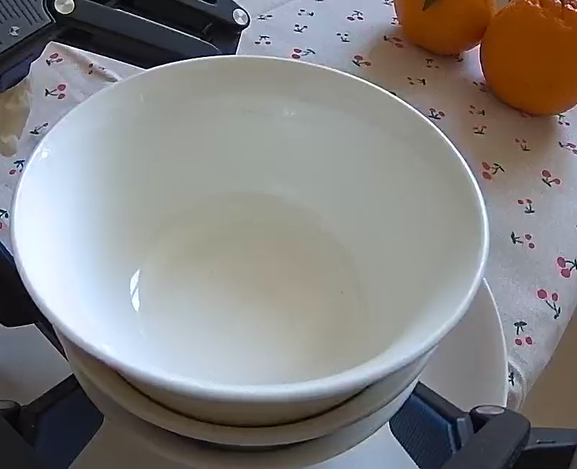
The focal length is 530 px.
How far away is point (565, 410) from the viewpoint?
0.786 meters

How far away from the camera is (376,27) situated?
0.404m

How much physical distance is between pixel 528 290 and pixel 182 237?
0.195m

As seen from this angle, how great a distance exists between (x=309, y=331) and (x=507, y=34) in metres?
0.292

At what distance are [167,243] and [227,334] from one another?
31mm

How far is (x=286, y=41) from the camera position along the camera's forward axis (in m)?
0.379

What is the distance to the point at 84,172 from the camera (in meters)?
0.125

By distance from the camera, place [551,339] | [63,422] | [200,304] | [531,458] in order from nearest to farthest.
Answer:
[531,458], [63,422], [200,304], [551,339]

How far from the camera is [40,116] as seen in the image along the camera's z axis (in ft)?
1.020

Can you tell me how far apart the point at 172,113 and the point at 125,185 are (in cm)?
2.3

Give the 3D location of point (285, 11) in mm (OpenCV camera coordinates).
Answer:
(0, -179, 407)

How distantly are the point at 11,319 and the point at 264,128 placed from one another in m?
0.091

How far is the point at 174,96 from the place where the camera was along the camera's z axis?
140 millimetres

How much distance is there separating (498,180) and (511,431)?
255mm

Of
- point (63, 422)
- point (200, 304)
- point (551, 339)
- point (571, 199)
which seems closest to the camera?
point (63, 422)

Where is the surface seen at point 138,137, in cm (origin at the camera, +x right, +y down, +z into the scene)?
(-3.9, -2.6, 13.6)

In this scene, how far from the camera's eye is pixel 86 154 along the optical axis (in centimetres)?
12.5

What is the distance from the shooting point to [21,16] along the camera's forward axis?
0.439 feet

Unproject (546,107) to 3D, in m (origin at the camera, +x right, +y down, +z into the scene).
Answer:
(0.179, -0.088, 0.336)

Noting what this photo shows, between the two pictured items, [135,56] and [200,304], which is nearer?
[200,304]

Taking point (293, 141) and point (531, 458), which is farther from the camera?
point (293, 141)

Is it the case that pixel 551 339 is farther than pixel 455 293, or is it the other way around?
pixel 551 339

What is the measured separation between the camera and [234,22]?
184 millimetres
